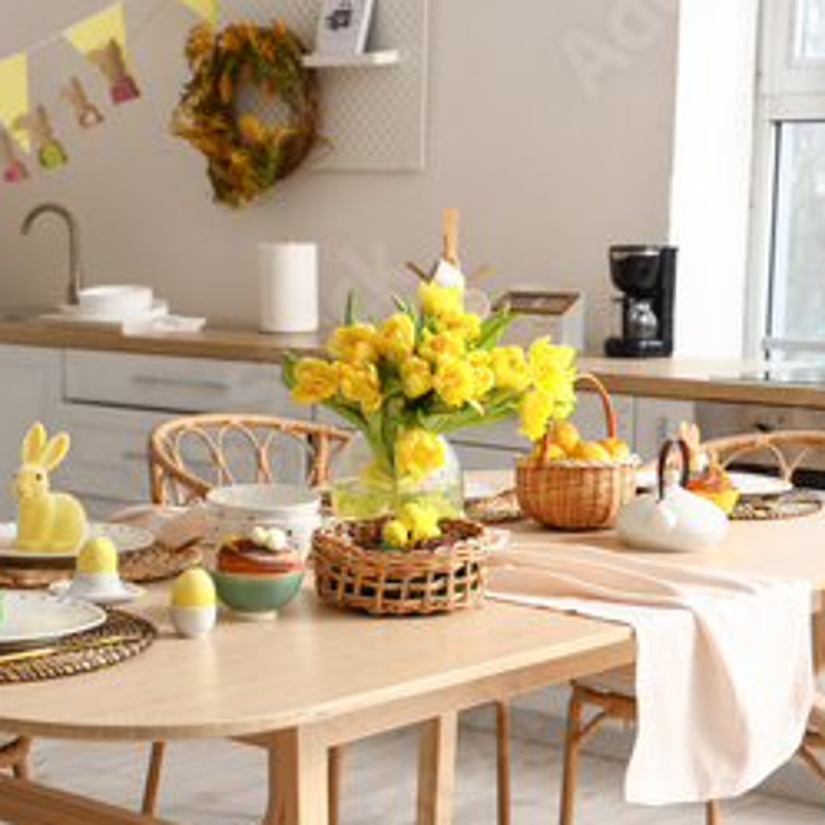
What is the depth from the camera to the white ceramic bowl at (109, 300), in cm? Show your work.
Edge pixels: (76, 303), (154, 303)
True size across the view ≈ 18.5 cm
Size in the image = 154 − 76 = 78 px
Focal length ≈ 1890 px
Depth = focal length × true size / size in the image = 1890 × 18.5 / 78 = 448.3 cm
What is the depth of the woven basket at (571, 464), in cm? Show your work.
Edge pixels: (579, 373), (579, 531)
True size across the view ≈ 19.2 cm
Size in the image = 531 − 373 = 158 px
Depth = focal length × true size / size in the image = 1890 × 19.2 / 158 = 229.7 cm
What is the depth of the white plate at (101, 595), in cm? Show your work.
Edge pixels: (50, 591), (145, 589)
True size across the view ≈ 9.4 cm
Size in the image = √((145 − 50)² + (591 − 589)²) = 95 px
Depth = focal length × true size / size in the image = 1890 × 9.4 / 95 = 187.0 cm
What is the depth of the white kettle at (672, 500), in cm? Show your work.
Edge pixels: (613, 523), (728, 523)
True size across the view ≈ 13.3 cm
Size in the image = 728 − 613 = 115 px
Depth = focal length × true size / size in the image = 1890 × 13.3 / 115 = 218.6 cm
